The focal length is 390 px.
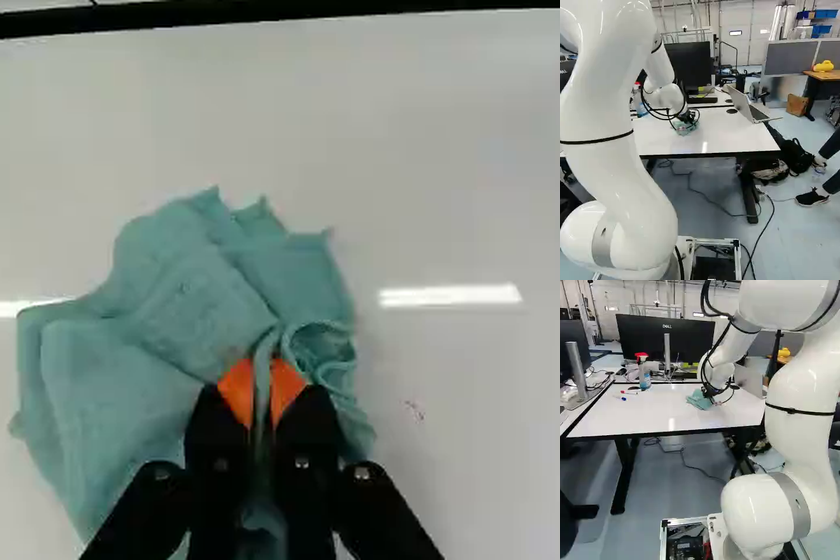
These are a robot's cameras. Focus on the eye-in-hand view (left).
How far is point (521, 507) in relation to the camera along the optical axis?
0.190m

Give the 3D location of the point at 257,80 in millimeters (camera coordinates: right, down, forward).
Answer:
(-19, -157, 317)

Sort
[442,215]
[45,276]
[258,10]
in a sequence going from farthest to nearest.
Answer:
[258,10]
[442,215]
[45,276]

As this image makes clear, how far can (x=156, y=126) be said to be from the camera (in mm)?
295

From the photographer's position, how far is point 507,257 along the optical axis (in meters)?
0.255

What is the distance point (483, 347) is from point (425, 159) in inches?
5.45

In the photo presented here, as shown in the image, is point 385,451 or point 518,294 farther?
point 518,294

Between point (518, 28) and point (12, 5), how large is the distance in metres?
0.441

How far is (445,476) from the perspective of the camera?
7.67 inches

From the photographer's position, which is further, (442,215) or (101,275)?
(442,215)

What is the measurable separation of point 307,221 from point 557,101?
222 mm

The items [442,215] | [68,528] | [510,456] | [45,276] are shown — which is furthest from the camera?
[442,215]

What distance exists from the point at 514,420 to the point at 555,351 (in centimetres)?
5.0

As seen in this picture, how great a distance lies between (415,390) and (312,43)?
288 mm

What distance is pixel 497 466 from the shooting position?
0.199m

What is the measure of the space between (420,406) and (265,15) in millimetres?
347

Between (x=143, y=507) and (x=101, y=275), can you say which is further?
(x=101, y=275)

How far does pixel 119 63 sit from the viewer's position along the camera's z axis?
1.055 feet

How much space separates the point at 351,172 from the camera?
0.921 ft

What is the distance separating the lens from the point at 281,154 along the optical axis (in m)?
0.286

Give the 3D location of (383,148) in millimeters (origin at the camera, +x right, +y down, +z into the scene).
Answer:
(74, -94, 291)

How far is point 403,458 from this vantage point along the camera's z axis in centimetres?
19.8

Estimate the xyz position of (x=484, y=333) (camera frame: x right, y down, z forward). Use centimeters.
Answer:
(11.9, 3.2, 23.2)
